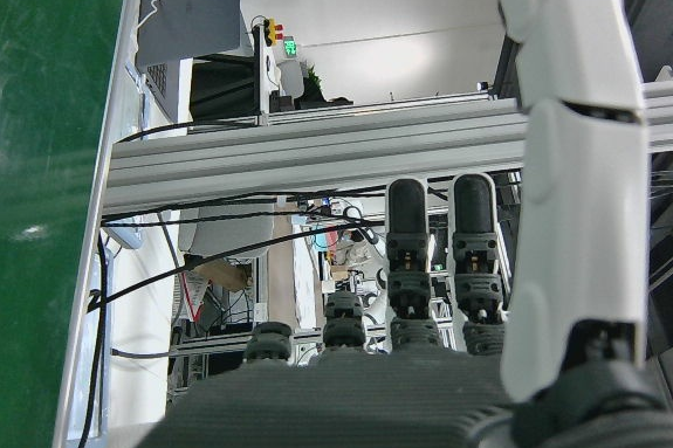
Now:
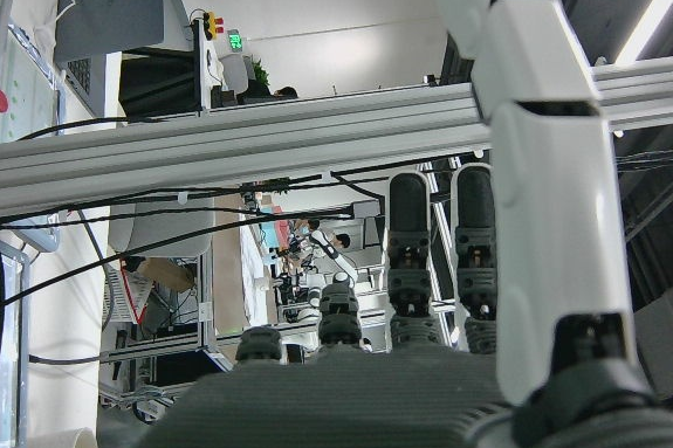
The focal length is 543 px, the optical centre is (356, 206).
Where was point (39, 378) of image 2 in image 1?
[118, 370]
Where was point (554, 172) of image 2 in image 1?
moved
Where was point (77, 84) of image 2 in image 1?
[155, 88]
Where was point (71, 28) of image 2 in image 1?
[152, 34]
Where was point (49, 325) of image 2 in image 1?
[127, 320]
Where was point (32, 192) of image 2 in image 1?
[140, 191]
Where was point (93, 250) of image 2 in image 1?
[166, 250]
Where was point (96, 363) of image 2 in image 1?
[166, 358]
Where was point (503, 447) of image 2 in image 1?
on the gripper
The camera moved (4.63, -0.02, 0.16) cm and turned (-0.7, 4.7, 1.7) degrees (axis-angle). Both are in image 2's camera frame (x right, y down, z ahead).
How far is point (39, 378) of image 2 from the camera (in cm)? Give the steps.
In image 1: (118, 370)
Lens distortion: small
Corrected for the turn = (118, 370) rotated by (0.7, -4.7, -1.7) degrees = (69, 377)
Parallax in x = 69 - 39 = 30 px
Pixels from centre = 69 - 356 = -287 px
Depth = (focal length × move right - pixels from centre × move ahead) / parallax = (543 × 4.63 - (-287) × 0.16) / 30 = (2514.09 - (-45.92)) / 30 = 2560.01 / 30 = 85.3 cm
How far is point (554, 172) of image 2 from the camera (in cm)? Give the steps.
In image 1: it moved, so can't triangulate
Depth by eye ≈ 8.6 cm
